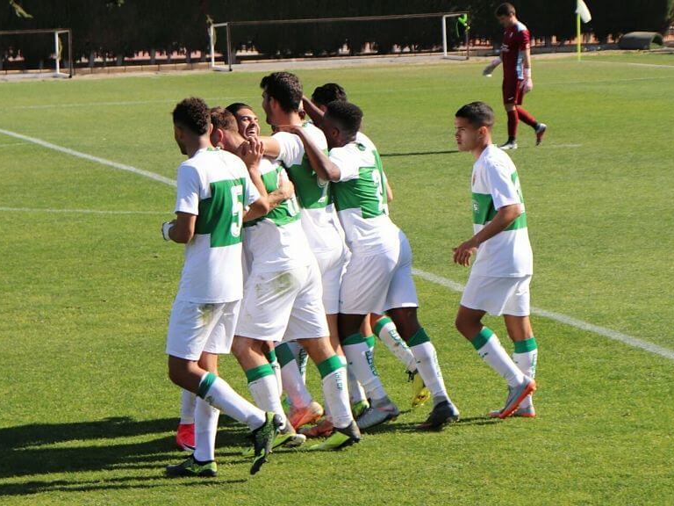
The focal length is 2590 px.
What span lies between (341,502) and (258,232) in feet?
6.99

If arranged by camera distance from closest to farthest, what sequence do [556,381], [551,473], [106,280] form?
1. [551,473]
2. [556,381]
3. [106,280]

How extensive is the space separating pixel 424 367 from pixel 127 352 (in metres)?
4.20

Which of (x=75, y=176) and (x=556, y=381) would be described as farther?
(x=75, y=176)

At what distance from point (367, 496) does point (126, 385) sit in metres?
4.71

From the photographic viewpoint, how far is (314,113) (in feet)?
54.2

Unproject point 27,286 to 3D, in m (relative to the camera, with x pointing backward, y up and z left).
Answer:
(-23.50, -0.31, 2.81)

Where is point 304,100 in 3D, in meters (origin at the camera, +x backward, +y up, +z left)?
(-16.33, 0.96, 0.21)

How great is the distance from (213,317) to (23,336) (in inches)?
267

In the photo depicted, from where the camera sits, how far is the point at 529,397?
15.2 meters

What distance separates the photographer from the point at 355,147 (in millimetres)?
15345

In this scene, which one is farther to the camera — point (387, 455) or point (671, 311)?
point (671, 311)

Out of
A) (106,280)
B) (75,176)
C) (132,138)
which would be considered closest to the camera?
(106,280)

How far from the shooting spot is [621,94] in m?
57.6

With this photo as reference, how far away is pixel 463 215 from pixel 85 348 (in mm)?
10699

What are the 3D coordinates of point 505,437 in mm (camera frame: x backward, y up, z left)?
(-14530, -1036, -943)

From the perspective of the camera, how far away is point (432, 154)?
40.1 metres

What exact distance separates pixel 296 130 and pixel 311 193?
0.45 m

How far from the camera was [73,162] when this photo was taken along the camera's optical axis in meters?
40.7

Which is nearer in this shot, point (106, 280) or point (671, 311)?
point (671, 311)

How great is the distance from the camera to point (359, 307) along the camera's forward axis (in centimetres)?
1528

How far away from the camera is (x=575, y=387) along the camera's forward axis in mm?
16401

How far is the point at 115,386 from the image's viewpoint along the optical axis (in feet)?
56.5
